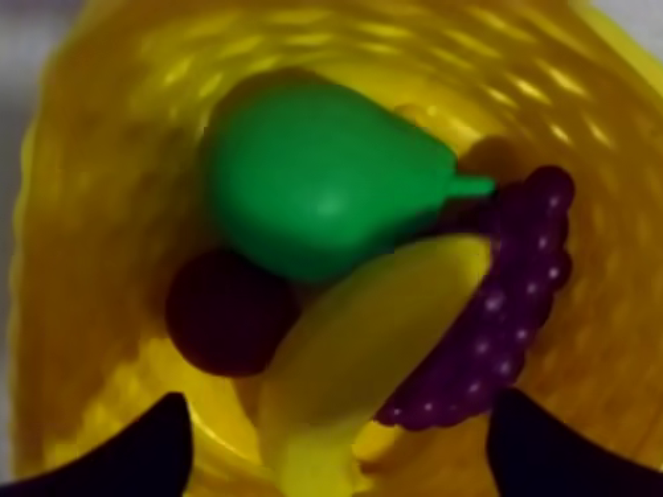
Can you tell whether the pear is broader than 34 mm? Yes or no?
yes

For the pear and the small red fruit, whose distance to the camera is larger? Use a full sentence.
From the camera's viewpoint, the farther of the pear and the small red fruit is the small red fruit.

